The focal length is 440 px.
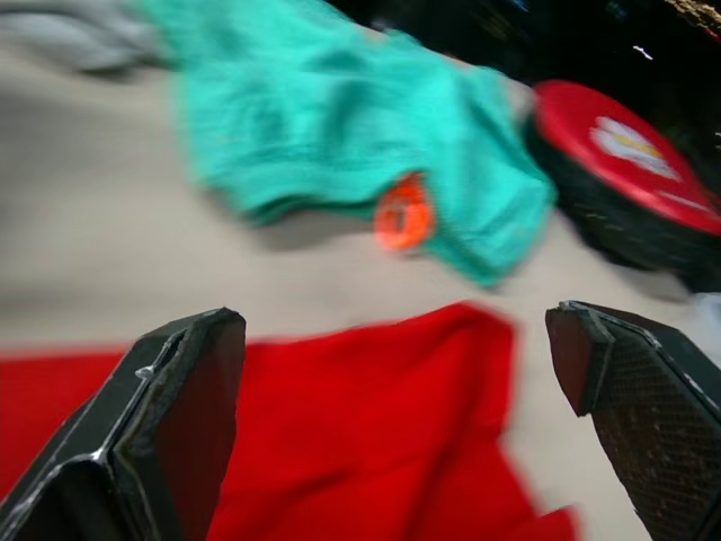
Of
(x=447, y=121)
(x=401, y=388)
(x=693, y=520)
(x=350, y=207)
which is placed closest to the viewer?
(x=693, y=520)

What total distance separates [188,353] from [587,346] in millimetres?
71

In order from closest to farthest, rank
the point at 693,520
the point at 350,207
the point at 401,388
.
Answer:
1. the point at 693,520
2. the point at 401,388
3. the point at 350,207

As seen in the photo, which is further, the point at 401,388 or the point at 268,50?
the point at 268,50

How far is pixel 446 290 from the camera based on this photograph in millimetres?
273

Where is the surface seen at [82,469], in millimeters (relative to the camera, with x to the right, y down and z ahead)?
(-34, 24, 53)

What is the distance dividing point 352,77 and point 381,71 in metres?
0.059

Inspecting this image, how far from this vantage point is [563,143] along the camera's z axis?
0.384m

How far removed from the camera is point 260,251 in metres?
0.232

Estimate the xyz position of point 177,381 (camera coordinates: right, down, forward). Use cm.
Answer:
(-2.7, 1.7, 6.5)

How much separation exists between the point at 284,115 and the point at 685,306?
372 millimetres

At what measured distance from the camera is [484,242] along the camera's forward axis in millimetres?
296

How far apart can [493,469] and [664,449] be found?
0.135 meters

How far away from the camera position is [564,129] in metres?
0.387

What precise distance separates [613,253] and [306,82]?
0.297 metres

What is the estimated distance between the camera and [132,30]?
0.967 feet

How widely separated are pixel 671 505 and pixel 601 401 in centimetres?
2.1

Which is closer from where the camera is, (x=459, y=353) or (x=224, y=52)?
(x=459, y=353)

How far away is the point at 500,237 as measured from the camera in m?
0.306

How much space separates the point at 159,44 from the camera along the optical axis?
30.4 cm

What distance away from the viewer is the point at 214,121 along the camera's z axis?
0.863ft

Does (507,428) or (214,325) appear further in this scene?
(507,428)

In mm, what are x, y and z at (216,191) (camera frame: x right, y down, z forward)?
(-82, -44, 251)
